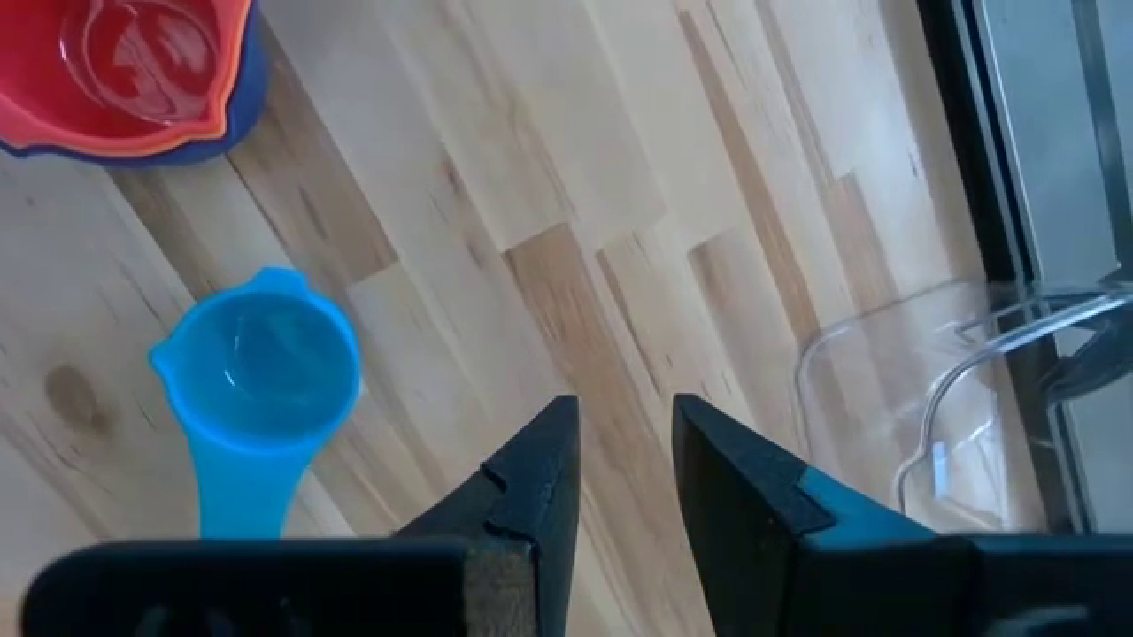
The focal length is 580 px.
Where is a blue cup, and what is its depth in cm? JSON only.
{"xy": [257, 361], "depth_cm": 26.4}
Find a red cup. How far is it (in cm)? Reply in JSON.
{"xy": [119, 68], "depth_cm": 21.8}
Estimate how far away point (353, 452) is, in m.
0.286
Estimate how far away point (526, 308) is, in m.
0.296
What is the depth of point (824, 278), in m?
0.339
